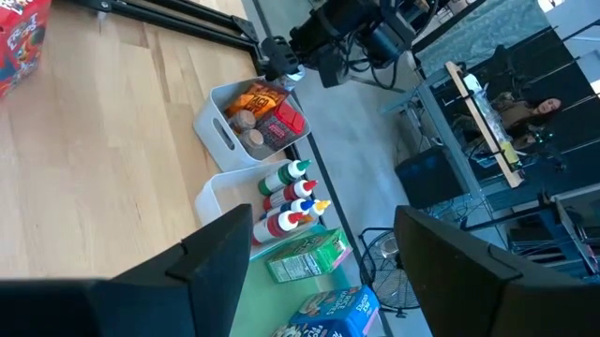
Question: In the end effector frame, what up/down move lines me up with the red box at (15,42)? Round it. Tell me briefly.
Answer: You need 7 centimeters up.

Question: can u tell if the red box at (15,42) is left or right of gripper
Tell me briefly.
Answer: Easy: left.

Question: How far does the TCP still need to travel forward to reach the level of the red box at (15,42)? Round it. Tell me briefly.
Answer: Estimated 23 centimeters.

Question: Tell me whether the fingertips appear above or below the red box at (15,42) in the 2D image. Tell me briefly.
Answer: The fingertips appear below the red box at (15,42) in the 2D image.

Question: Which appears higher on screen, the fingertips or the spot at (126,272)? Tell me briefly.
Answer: In the picture, the fingertips appear higher than the spot at (126,272).

